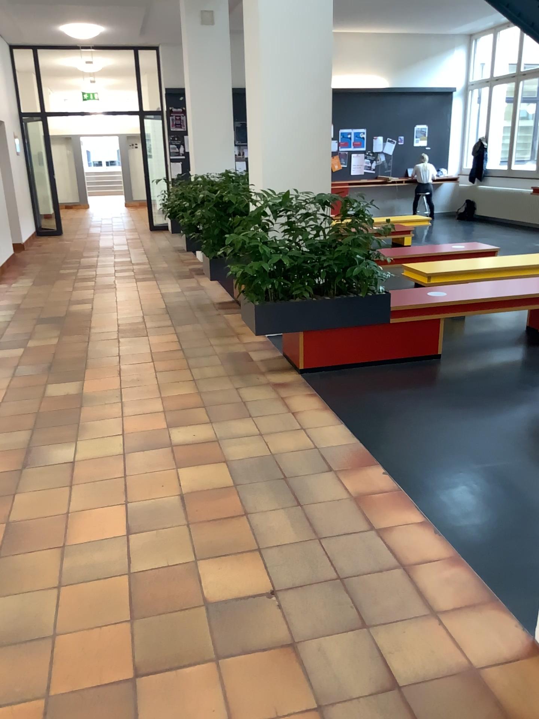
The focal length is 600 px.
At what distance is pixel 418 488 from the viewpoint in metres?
2.79

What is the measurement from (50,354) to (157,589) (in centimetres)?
306

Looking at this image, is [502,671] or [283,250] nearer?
[502,671]

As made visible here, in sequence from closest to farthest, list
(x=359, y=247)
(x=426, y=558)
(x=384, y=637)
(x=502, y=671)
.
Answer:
(x=502, y=671), (x=384, y=637), (x=426, y=558), (x=359, y=247)

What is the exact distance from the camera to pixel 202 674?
1.81 meters

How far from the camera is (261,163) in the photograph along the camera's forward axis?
4750 millimetres

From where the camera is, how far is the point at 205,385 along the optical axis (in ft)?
13.4

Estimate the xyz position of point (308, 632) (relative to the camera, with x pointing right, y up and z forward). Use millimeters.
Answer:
(133, -918, 1954)

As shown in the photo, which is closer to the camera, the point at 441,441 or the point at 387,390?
the point at 441,441

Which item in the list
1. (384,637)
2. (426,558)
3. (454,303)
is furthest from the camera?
(454,303)

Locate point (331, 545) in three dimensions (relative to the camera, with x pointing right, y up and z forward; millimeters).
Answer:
(253, -776, 2395)

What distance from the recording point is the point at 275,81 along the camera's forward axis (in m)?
4.58

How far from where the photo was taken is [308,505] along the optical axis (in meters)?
2.68

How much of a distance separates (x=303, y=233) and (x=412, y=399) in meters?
1.36

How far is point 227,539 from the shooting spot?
2.44 meters

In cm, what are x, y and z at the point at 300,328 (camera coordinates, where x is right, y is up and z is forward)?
(22, 16, 411)

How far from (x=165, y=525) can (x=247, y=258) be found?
2.11 metres

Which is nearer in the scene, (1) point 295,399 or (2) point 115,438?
(2) point 115,438

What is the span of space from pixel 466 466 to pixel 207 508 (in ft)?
4.25

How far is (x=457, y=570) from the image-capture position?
2230mm

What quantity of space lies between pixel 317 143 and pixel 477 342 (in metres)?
2.06

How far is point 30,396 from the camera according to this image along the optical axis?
13.1ft

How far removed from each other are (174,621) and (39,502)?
1056mm
